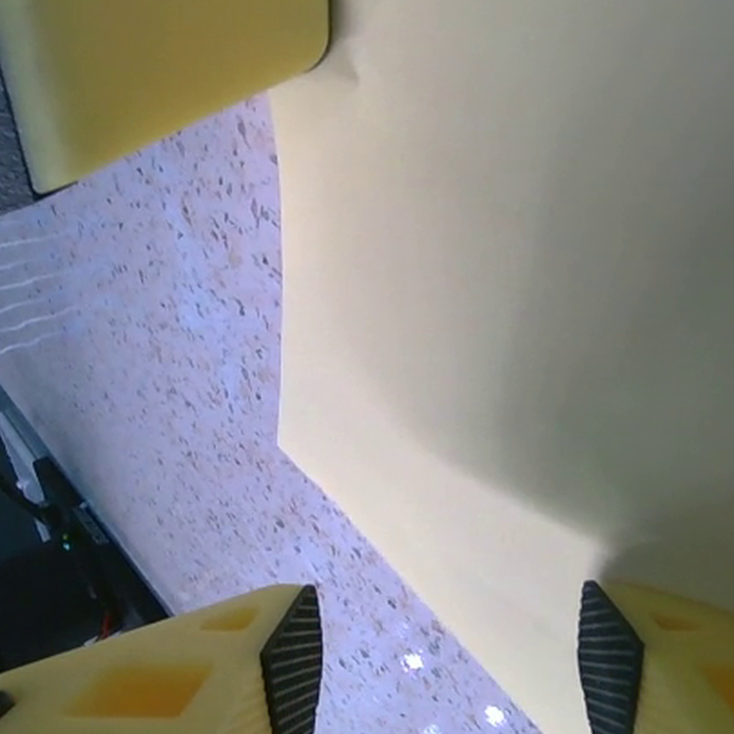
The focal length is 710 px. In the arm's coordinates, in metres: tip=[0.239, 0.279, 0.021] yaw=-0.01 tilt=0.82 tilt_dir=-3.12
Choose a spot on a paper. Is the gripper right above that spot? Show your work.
Paper: pixel (620, 240)
Going straight down, the gripper lands at: (535, 556)
Offset right in the image ≈ 0.008 m
Offset up in the image ≈ 0.050 m
Image right, in the arm's axes = (cos(yaw), sin(yaw)) = (cos(-0.01), sin(-0.01)) = (1.000, -0.010)
Image up, in the arm's axes = (-sin(yaw), cos(yaw)) = (0.010, 1.000)
Move = offset right × image right + offset up × image up = 0.008 × (1.000, -0.010) + 0.050 × (0.010, 1.000) = (0.009, 0.050) m
Goal = tip + move = (0.239, 0.279) + (0.009, 0.050) = (0.248, 0.329) m
Distance to move = √(0.009² + 0.050²) = 0.051 m
Lined up (within 0.02 m)? 0.051 ≥ 0.02, so no
